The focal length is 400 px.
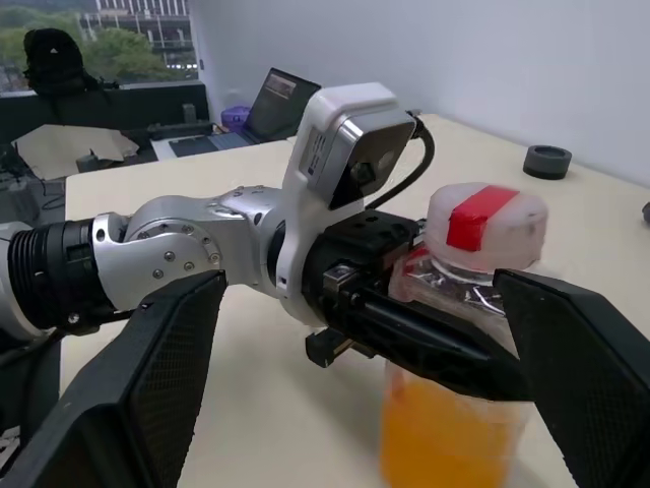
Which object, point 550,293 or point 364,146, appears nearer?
point 550,293

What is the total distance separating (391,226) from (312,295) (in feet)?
0.161

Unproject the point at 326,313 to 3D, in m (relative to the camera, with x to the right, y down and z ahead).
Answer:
(0.002, 0.029, 0.169)

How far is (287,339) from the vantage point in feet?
1.078

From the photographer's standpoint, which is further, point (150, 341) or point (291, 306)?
point (291, 306)

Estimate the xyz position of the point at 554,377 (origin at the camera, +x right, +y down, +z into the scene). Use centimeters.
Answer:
(4.6, 2.6, 7.7)

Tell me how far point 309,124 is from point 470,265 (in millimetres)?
84

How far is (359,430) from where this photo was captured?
0.852ft

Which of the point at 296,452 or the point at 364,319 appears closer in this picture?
the point at 364,319

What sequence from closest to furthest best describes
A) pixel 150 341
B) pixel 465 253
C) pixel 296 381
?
1. pixel 150 341
2. pixel 465 253
3. pixel 296 381

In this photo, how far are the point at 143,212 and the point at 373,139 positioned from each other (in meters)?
0.131

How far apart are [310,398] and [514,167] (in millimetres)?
529

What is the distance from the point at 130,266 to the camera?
20.4cm

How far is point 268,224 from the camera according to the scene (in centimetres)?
20.9

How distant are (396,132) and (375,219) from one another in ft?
0.145

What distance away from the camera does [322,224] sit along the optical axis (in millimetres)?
185

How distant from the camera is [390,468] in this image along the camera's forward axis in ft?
0.686

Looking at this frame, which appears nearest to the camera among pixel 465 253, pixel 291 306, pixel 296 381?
pixel 465 253

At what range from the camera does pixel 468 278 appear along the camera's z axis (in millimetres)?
131

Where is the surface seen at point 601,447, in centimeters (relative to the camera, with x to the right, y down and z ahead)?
(4.6, 3.3, 6.4)

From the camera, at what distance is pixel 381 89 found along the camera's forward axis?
7.00 inches

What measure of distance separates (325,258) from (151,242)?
0.304 feet

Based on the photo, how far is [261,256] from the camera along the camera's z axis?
8.41 inches
